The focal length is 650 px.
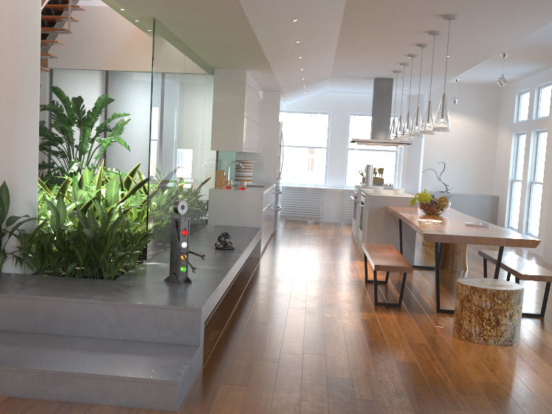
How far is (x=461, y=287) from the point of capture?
15.8 feet

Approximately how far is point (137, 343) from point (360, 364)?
1369 millimetres

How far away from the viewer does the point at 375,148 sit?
13039 mm

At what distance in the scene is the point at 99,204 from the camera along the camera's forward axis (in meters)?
5.00

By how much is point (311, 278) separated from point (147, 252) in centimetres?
221

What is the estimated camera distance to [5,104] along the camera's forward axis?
14.2 feet

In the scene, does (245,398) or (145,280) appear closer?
(245,398)

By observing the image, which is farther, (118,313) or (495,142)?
(495,142)

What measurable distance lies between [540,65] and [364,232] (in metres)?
3.60

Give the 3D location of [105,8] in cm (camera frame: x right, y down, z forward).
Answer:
(-223, -260, 849)

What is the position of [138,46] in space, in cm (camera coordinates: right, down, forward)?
(-180, -209, 851)

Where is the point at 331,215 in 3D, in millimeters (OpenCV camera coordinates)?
(1099, 162, 13047)

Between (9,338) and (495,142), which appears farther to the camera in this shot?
(495,142)

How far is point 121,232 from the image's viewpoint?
4901mm

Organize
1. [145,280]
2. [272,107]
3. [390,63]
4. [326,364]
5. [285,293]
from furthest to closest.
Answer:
[272,107] > [390,63] > [285,293] > [145,280] > [326,364]

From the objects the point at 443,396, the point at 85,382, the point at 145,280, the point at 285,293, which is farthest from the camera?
the point at 285,293

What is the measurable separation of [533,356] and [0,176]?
3.79 metres

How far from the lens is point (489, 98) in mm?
12182

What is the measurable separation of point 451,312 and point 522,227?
5.52 metres

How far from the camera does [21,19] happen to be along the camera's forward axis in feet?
14.1

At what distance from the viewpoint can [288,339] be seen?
4.50 meters

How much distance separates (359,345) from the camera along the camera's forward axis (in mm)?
4461

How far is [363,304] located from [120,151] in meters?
4.41
